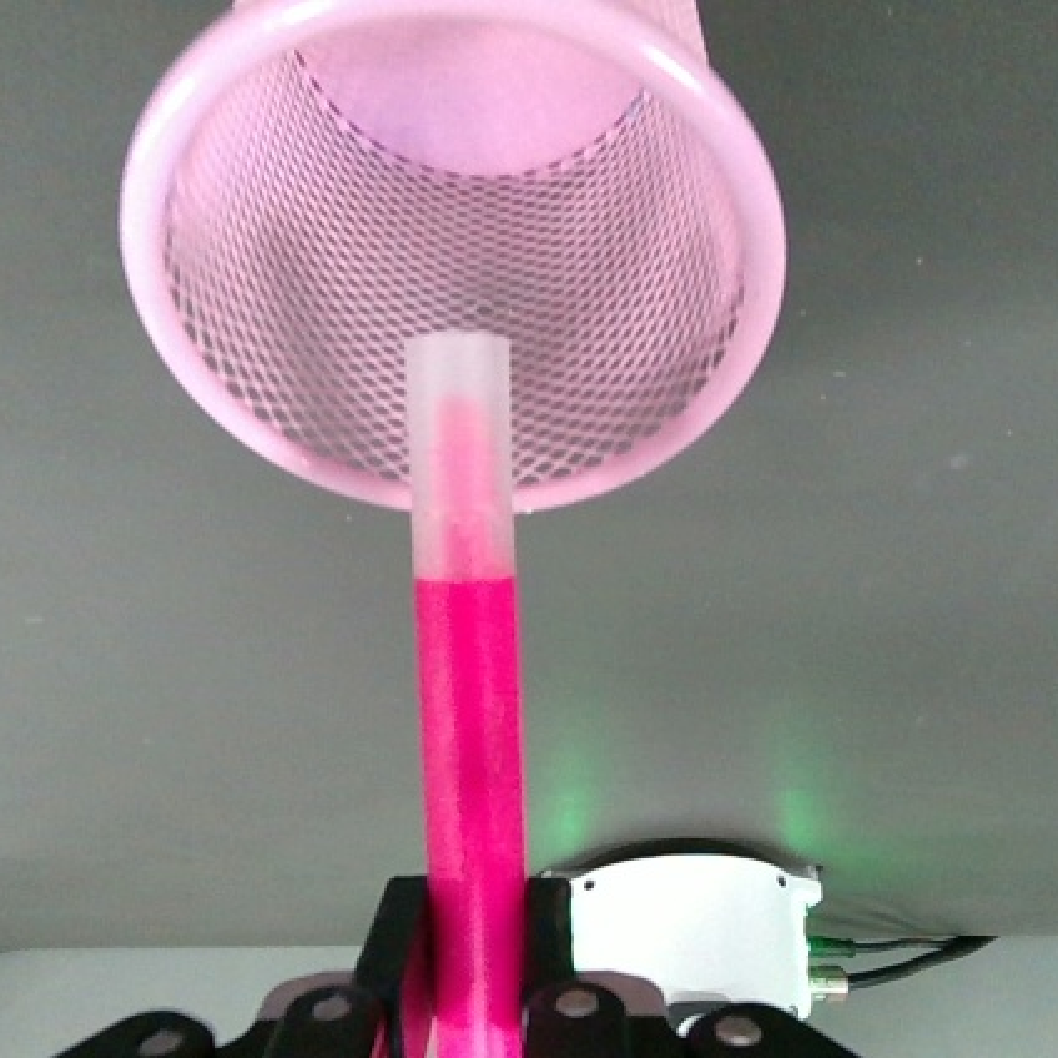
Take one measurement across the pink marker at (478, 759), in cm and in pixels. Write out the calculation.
Actual size ≈ 1.5 cm
Edges: (423, 762), (522, 758)
Size in the image = √((522 − 423)² + (762 − 758)²) = 99 px
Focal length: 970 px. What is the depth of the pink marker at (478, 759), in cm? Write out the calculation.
Distance = focal length × actual size ÷ size in the image = 970 × 1.5 ÷ 99 = 14.7 cm
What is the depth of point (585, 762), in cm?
49.8
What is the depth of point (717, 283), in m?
0.147
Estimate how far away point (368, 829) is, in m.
0.578
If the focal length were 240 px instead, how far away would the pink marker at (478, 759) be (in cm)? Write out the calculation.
Distance = focal length × actual size ÷ size in the image = 240 × 1.5 ÷ 99 = 3.6 cm
